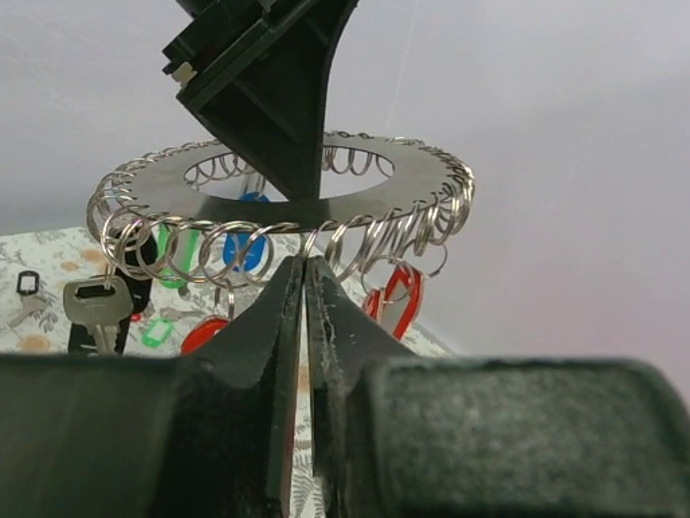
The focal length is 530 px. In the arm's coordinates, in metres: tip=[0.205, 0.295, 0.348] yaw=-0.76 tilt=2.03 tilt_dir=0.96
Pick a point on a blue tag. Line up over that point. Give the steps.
Blue tag: at (236, 242)
Spot straight below the gripper: (305, 267)
Offset right in the image ≈ -0.020 m
Offset up in the image ≈ 0.011 m
Image right, in the arm's axes = (cos(yaw), sin(yaw)) = (cos(-0.76), sin(-0.76)) = (0.725, -0.689)
Image up, in the arm's axes = (-sin(yaw), cos(yaw)) = (0.689, 0.725)
Move = offset right * image right + offset up * image up = -0.020 * (0.725, -0.689) + 0.011 * (0.689, 0.725) = (-0.007, 0.022) m
Goal = tip + move = (0.205, 0.295) + (-0.007, 0.022) = (0.198, 0.317) m
Length of the move = sqrt((-0.007)^2 + 0.022^2) = 0.023 m
Already lined up (within 0.02 m)? 0.023 >= 0.02, so no
